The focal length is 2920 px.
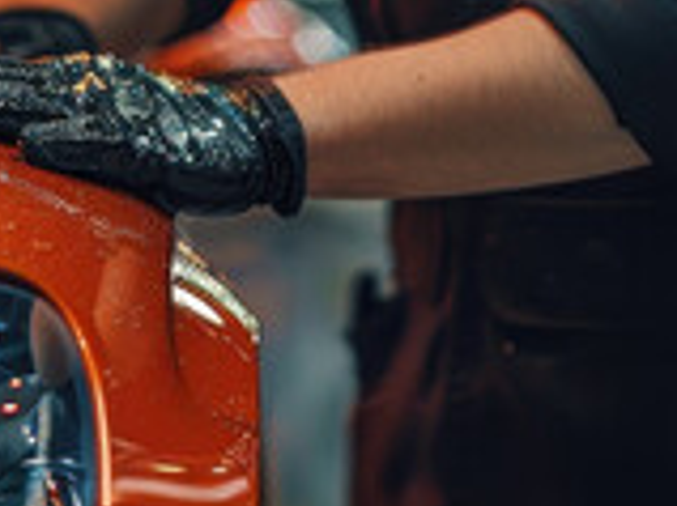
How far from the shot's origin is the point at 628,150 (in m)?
1.46

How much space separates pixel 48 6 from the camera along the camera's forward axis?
1.83 metres

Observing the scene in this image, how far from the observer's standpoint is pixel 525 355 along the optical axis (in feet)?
5.69

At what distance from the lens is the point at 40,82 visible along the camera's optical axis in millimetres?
1278

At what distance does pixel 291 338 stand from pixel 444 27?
6717 millimetres

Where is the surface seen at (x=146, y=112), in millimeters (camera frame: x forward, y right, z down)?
(1295, -85, -63)

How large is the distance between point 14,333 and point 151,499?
0.08 metres

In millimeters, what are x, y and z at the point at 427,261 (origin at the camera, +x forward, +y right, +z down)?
(1812, 55, 5)

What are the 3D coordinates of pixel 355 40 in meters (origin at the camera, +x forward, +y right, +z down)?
(1.98, 0.01, -0.14)

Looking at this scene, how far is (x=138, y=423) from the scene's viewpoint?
1.11 meters

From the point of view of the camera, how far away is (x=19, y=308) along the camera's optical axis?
1.08 m

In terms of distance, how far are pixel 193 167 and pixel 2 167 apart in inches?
4.6

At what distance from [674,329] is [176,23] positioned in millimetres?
465

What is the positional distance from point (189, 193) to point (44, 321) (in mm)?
215

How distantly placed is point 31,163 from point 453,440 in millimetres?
600

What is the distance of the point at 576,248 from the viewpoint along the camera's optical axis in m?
1.70

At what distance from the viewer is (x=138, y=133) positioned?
1270 millimetres

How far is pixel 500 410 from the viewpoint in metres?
1.74
